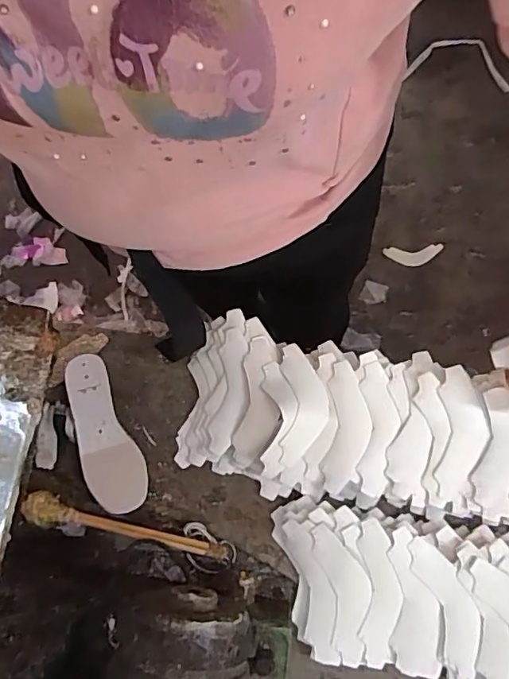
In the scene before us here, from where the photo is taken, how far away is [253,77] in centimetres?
19.7

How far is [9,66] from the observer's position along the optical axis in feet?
0.69

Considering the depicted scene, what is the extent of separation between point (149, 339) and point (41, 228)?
974 mm

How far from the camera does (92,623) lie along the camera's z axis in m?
0.41

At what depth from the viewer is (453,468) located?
47.0cm

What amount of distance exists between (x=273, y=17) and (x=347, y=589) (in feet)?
1.43

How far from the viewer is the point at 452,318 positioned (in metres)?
1.23

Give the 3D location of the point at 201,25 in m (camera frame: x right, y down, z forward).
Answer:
(-0.018, -0.109, 0.183)

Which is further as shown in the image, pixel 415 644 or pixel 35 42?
pixel 415 644

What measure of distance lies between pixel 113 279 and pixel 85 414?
2.733 feet

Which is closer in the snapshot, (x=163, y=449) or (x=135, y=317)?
(x=163, y=449)

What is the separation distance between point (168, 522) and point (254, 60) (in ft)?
1.36

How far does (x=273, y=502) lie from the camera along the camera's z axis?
19.52 inches

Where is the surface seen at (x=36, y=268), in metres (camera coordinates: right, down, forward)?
(-0.553, -0.181, 1.336)

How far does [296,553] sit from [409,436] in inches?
5.80

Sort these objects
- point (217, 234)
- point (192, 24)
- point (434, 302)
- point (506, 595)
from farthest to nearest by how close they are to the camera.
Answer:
1. point (434, 302)
2. point (506, 595)
3. point (217, 234)
4. point (192, 24)

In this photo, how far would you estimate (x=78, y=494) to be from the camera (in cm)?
50.4

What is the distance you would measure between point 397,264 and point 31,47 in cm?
113.3

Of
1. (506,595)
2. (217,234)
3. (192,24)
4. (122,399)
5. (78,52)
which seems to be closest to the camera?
(192,24)

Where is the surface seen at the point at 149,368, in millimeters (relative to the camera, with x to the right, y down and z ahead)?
(-106, 29, 527)

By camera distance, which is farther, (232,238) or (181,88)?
(232,238)

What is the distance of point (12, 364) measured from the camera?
31.8 cm

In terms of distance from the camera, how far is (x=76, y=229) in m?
0.37
